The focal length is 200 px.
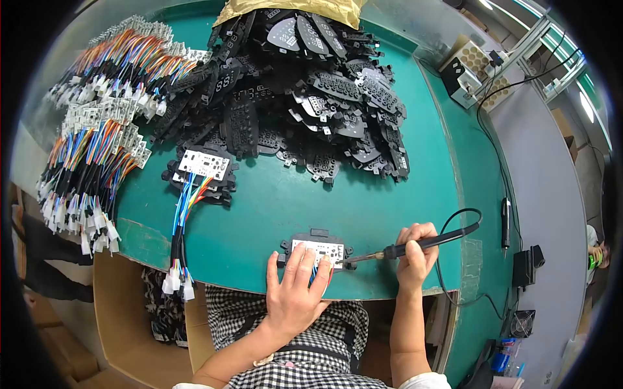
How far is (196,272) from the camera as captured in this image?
9.87 inches

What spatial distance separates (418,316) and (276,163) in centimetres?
37.2

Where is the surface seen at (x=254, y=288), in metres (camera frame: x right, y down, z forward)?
(-0.088, 0.126, 0.266)

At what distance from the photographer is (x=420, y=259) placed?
0.742ft

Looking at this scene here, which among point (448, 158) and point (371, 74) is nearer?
point (371, 74)

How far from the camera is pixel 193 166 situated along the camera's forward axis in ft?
0.873

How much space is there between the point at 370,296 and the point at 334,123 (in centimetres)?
29.7

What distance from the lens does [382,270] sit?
1.059 feet

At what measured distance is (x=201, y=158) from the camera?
0.889 ft

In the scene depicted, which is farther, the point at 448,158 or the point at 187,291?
the point at 448,158

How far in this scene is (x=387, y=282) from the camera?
0.318 m

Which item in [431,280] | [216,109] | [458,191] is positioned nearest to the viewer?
[216,109]

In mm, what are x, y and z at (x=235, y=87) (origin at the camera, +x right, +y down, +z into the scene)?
(-148, -218, 312)

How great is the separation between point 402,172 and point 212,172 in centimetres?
35.7

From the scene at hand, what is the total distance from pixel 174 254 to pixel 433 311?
3.189 ft

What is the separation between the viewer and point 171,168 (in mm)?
258

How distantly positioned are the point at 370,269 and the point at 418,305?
0.111 metres

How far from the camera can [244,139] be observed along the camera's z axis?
31.5 cm

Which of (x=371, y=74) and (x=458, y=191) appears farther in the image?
(x=458, y=191)

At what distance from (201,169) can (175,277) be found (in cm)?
16.8

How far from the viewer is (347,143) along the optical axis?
35.3 cm

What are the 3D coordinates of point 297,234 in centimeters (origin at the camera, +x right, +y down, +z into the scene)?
(-2.6, 5.0, 30.7)

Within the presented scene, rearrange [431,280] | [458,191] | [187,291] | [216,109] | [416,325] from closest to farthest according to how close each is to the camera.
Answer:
1. [187,291]
2. [416,325]
3. [216,109]
4. [431,280]
5. [458,191]
